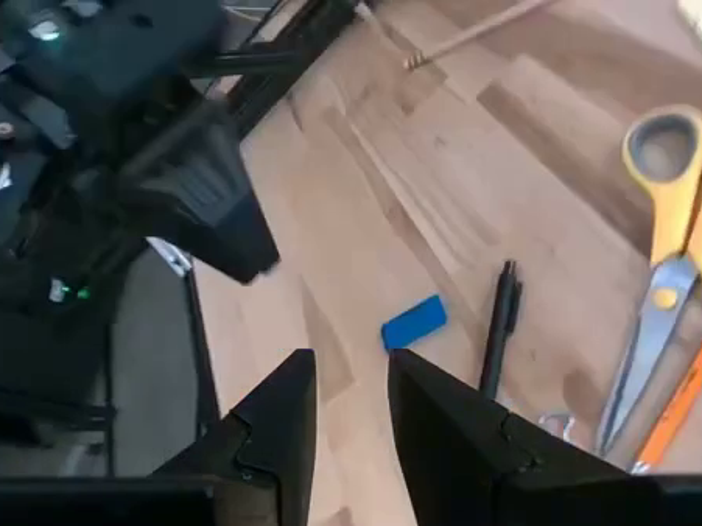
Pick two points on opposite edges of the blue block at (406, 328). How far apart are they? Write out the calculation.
Real span ≈ 4.6 cm
Opposite edges: (383, 341), (443, 308)
Apparent span = √((443 - 383)² + (341 - 308)²) = 68 px
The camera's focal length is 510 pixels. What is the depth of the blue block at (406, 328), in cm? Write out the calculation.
Distance = focal length · real span / apparent span = 510 · 4.6 / 68 = 34.5 cm
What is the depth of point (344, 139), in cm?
45.7
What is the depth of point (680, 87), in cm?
27.2
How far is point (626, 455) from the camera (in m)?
0.228
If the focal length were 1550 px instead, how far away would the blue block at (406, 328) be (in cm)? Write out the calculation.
Distance = focal length · real span / apparent span = 1550 · 4.6 / 68 = 104.9 cm
